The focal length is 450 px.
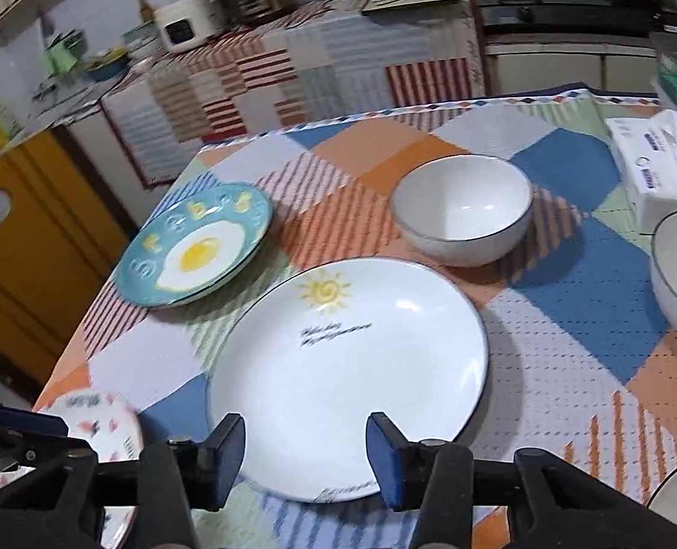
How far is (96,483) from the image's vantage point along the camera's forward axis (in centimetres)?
7.4

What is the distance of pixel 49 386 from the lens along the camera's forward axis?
420 millimetres

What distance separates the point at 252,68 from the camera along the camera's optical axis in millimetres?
1313

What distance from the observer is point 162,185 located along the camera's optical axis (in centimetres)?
173.6

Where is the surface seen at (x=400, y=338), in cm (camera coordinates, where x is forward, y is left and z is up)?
(32.6, -4.6, -4.6)

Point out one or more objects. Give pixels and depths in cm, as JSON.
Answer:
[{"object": "egg plate", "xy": [195, 245], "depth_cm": 50.6}, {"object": "sun plate", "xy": [346, 376], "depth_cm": 32.2}, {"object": "counter", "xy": [553, 327], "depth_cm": 30.5}]

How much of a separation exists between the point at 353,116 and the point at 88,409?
519 mm

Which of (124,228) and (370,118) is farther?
(124,228)

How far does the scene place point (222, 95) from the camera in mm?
1403

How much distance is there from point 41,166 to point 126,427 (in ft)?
1.739

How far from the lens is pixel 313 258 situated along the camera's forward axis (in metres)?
0.437

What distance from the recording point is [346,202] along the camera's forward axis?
486 millimetres

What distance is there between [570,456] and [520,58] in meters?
1.200

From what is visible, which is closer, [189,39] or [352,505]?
[352,505]

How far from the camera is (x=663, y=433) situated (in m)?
0.220

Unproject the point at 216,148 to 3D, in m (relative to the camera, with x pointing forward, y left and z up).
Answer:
(0.713, 0.198, 0.213)

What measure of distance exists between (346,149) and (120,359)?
371 mm
